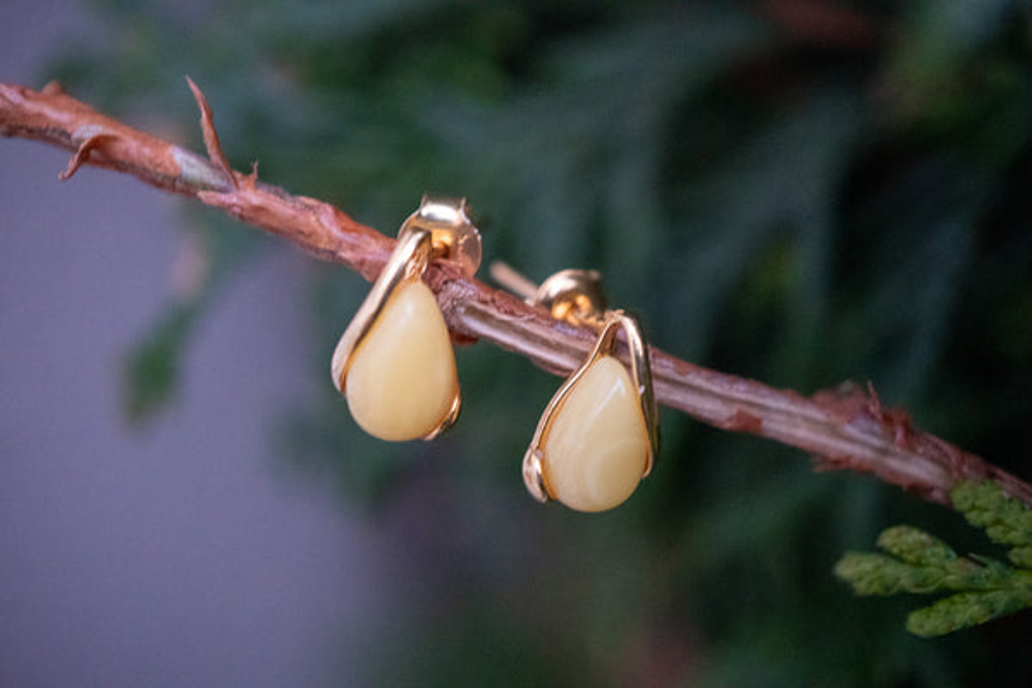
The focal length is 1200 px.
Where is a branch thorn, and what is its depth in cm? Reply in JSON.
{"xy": [212, 135], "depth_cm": 7.0}
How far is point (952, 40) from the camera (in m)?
0.093
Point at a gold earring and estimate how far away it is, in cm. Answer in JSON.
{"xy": [408, 332], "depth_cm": 7.5}
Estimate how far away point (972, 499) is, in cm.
7.3
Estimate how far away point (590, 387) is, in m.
0.076
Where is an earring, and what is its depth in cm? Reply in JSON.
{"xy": [590, 403], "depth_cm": 7.6}
